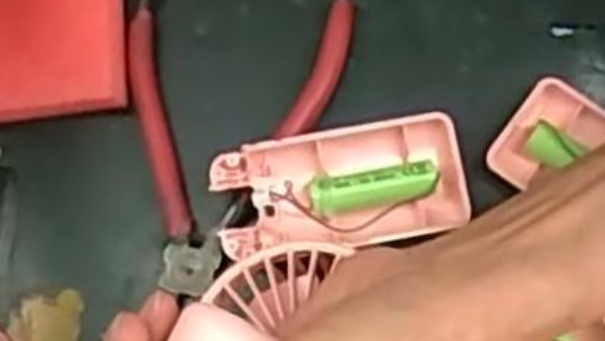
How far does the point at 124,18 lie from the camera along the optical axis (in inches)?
16.28

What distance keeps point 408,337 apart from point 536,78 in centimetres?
17.3

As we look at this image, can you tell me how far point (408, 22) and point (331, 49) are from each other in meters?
0.04

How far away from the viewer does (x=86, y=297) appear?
0.40 metres

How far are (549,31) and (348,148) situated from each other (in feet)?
0.32

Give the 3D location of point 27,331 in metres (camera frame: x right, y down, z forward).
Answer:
(-0.107, 0.063, 0.397)

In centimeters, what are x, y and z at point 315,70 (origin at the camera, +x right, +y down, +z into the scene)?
(0.5, -4.0, 40.7)

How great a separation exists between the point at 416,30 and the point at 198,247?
12.7 centimetres

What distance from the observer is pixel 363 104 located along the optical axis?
413 millimetres

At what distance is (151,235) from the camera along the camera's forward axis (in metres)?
0.40

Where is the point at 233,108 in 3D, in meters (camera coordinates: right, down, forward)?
(-0.027, -0.025, 0.408)

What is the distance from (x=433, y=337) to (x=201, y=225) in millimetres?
147

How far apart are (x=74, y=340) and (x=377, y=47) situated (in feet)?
0.55

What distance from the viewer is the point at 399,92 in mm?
413

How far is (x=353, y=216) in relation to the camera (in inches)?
15.25

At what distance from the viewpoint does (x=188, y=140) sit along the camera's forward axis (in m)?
0.40

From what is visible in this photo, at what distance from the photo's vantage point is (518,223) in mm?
308

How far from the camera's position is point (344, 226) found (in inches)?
15.26
